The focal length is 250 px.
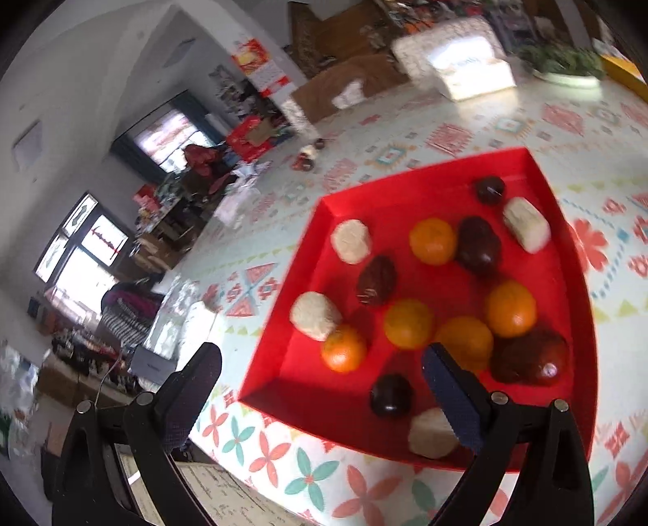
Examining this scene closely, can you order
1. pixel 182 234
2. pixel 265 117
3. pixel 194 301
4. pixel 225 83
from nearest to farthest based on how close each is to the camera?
pixel 194 301 < pixel 265 117 < pixel 182 234 < pixel 225 83

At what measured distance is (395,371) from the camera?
0.152 metres

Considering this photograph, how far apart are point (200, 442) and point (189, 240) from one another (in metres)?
4.009

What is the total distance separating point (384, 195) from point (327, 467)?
25.5 cm

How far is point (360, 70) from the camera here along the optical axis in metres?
0.710

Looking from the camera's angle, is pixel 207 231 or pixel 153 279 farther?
pixel 153 279

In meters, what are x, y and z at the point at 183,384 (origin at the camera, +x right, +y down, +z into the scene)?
(-0.049, 0.042, 0.070)

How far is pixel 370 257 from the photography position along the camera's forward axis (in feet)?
0.762

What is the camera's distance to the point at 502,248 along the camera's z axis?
0.155 m

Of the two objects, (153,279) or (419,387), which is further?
(153,279)

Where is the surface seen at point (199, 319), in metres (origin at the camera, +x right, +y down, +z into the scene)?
(-0.179, 0.080, 0.324)

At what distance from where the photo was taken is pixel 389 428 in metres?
0.129

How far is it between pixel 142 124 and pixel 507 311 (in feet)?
22.908

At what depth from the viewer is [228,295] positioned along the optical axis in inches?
14.15

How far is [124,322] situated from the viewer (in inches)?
30.33

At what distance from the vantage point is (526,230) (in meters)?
0.126

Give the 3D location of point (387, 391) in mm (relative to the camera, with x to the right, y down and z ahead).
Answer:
(37, 73, 128)

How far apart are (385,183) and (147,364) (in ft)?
1.164

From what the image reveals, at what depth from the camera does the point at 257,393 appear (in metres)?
0.186

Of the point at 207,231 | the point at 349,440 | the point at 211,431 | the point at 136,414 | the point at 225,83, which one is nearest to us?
the point at 136,414

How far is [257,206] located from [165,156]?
19.969 feet

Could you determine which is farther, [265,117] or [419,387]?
[265,117]

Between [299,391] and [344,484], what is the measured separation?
0.086 m
